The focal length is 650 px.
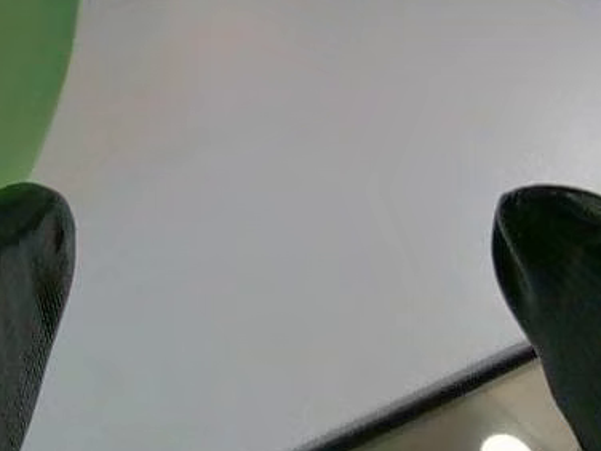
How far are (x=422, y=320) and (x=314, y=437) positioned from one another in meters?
0.079

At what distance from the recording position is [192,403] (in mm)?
240

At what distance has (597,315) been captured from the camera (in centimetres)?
8.0

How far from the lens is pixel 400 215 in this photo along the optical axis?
35.7 cm

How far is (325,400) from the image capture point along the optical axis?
0.248m

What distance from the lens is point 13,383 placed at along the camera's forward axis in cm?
7.5

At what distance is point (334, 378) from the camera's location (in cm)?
25.7

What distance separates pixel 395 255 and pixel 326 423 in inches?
4.27

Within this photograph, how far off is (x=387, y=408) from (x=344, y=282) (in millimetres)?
71

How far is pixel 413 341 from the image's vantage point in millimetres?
277

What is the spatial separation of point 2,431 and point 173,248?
247 millimetres

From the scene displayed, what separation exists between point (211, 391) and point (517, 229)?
17.4 cm

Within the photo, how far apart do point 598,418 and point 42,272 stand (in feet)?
0.235

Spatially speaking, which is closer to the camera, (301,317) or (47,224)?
(47,224)

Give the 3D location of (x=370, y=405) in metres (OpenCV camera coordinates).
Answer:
(0.025, 0.065, 0.247)

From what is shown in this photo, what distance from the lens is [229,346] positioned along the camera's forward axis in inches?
10.45

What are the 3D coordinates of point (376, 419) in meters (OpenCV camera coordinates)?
(0.026, 0.069, 0.243)

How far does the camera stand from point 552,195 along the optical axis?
0.096 metres

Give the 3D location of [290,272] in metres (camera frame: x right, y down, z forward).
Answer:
(-0.006, 0.022, 0.308)
